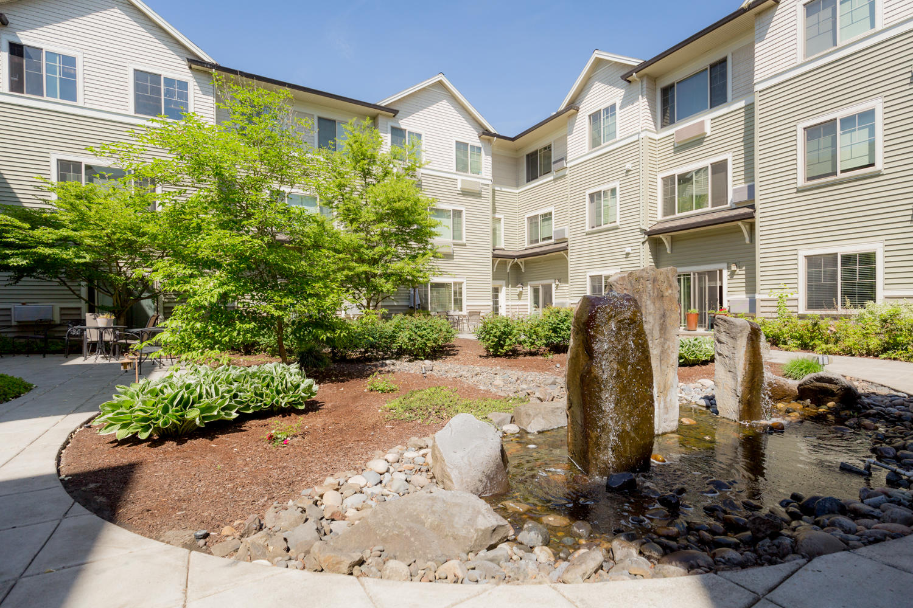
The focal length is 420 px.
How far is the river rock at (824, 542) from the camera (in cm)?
259.4
